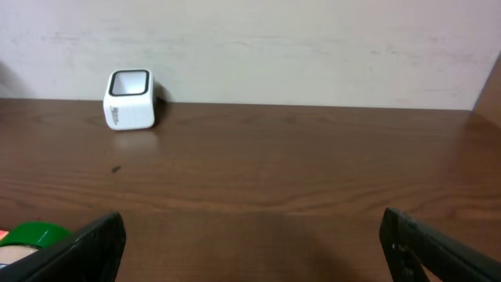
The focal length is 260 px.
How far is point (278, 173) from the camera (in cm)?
38.6
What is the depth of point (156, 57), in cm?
56.3
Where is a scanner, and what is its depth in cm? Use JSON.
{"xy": [131, 99], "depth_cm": 46.8}
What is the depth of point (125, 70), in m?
0.523
